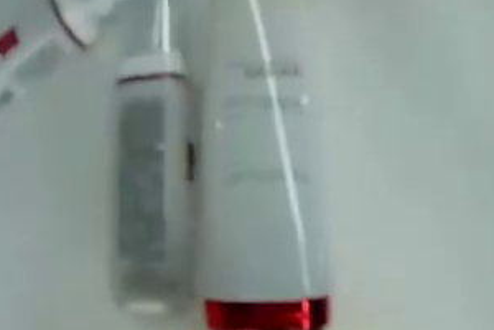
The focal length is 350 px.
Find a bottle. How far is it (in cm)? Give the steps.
Pixel: (264, 249)
Edge pixels: (201, 204), (321, 204)
Apparent size = 321 - 201 = 120 px
Actual size ≈ 3.5 cm
Depth = focal length * actual size / apparent size = 350 * 3.5 / 120 = 10.2 cm
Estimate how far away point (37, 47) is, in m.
0.116
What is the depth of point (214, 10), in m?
0.110
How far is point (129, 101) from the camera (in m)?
0.111
